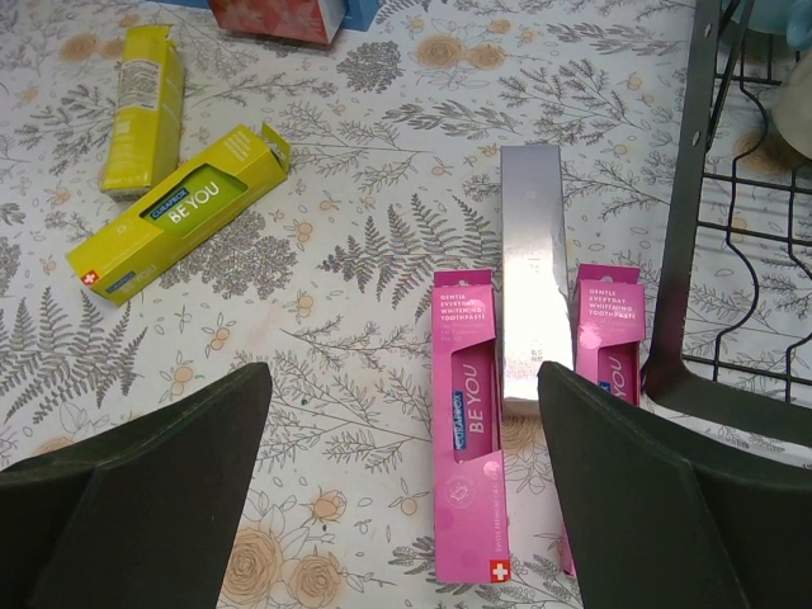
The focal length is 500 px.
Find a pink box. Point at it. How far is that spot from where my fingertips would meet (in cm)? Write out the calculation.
Where the fingertips would meet: at (401, 374), depth ≈ 14.9 cm
Pink box: at (472, 551), depth ≈ 24.1 cm
Ahead = object depth - fingertip depth = 24.1 - 14.9 = 9.2 cm
Right of the fingertips ≈ 3.3 cm
Down from the fingertips ≈ 9.8 cm
Total distance = √(ahead² + right² + down²) = √(9.2² + 3.3² + 9.8²) = 13.8 cm
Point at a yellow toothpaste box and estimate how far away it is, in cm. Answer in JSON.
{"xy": [145, 145], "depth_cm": 37.1}
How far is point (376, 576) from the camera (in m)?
0.27
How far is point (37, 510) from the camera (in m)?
0.06
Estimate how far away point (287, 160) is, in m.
0.38
